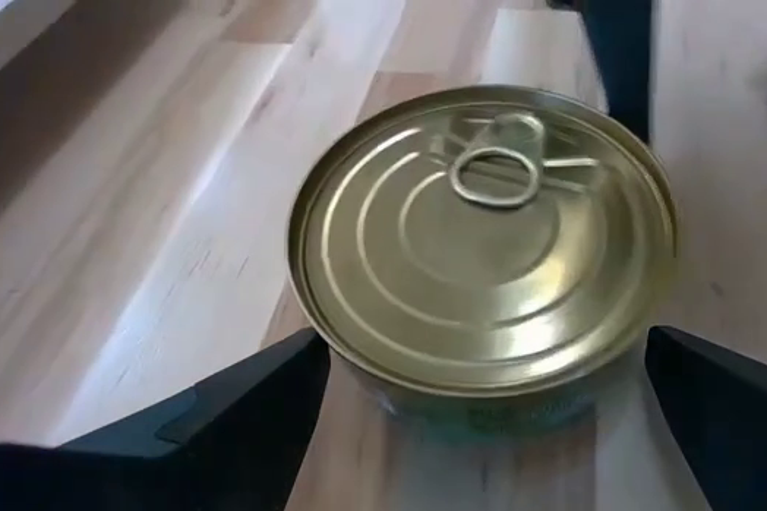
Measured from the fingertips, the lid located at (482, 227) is 3 cm away.
